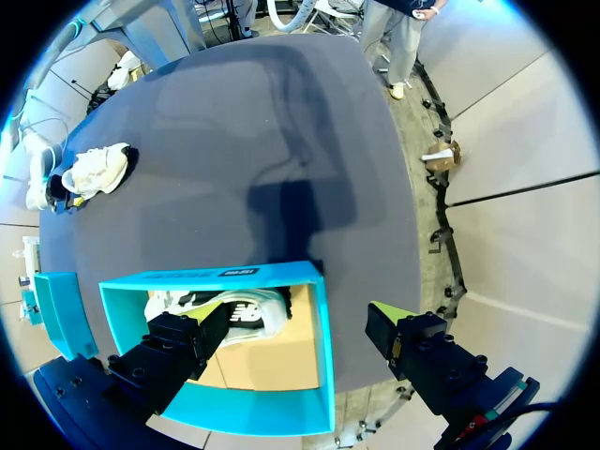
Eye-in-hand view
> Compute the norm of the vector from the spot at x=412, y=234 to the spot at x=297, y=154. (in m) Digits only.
0.285
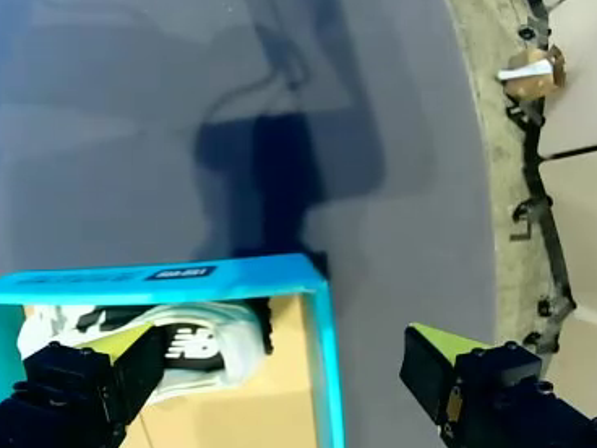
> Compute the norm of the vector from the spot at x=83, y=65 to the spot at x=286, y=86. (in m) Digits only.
0.257
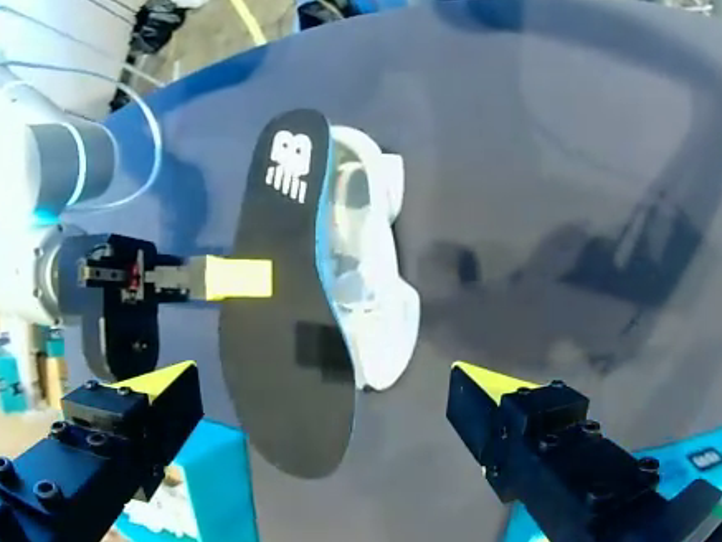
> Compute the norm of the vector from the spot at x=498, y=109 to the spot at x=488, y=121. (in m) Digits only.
0.022
